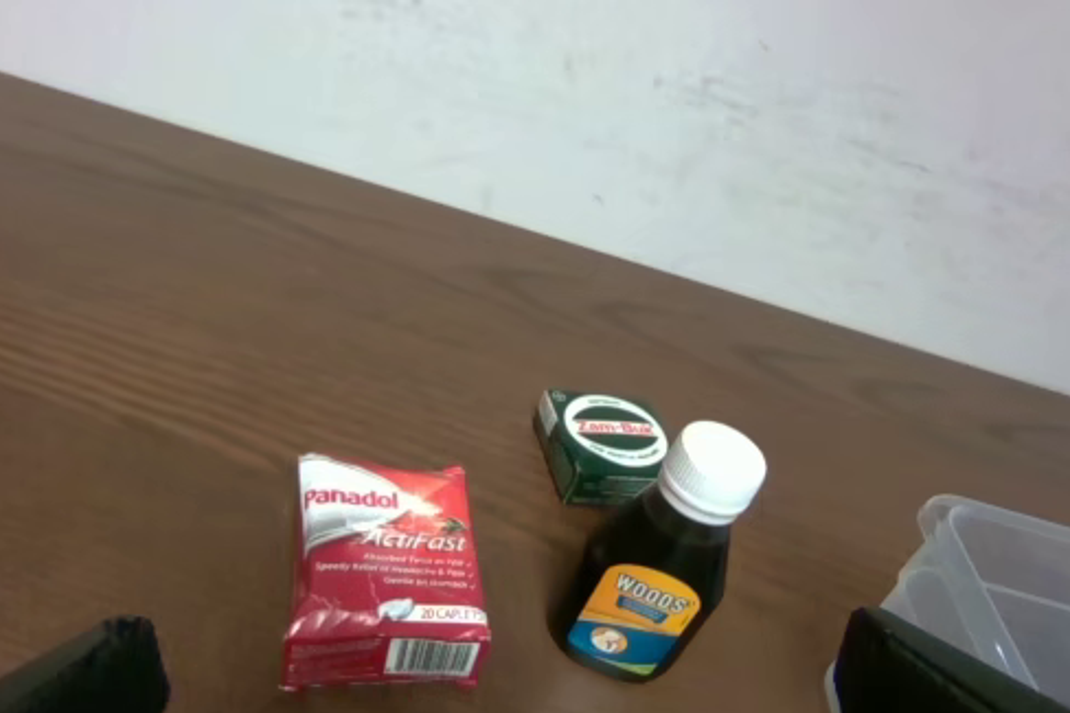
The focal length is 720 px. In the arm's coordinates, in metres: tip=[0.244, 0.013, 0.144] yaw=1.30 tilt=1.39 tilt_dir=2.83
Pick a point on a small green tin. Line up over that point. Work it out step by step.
Small green tin: pixel (604, 435)
Going straight down, the gripper lands: below the image
Offset right in the image ≈ 0.097 m
Offset up in the image ≈ 0.222 m
Image right, in the arm's axes = (cos(yaw), sin(yaw)) = (cos(1.30), sin(1.30)) = (0.267, 0.964)
Image up, in the arm's axes = (-sin(yaw), cos(yaw)) = (-0.964, 0.267)
Move = offset right × image right + offset up × image up = 0.097 × (0.267, 0.964) + 0.222 × (-0.964, 0.267) = (-0.188, 0.153) m
Target = tip + move = (0.244, 0.013) + (-0.188, 0.153) = (0.056, 0.166) m
Length of the move = √((-0.188)² + 0.153²) = 0.242 m
Lined up already (within 0.02 m)? 0.242 ≥ 0.02, so no
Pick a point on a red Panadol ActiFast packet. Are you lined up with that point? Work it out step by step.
Red Panadol ActiFast packet: pixel (386, 573)
Going straight down, the gripper lands: below the image
Offset right in the image ≈ -0.002 m
Offset up in the image ≈ 0.107 m
Image right, in the arm's axes = (cos(yaw), sin(yaw)) = (cos(1.30), sin(1.30)) = (0.267, 0.964)
Image up, in the arm's axes = (-sin(yaw), cos(yaw)) = (-0.964, 0.267)
Move = offset right × image right + offset up × image up = -0.002 × (0.267, 0.964) + 0.107 × (-0.964, 0.267) = (-0.104, 0.027) m
Target = tip + move = (0.244, 0.013) + (-0.104, 0.027) = (0.140, 0.040) m
Length of the move = √((-0.104)² + 0.027²) = 0.107 m
Lined up (within 0.02 m)? 0.107 ≥ 0.02, so no
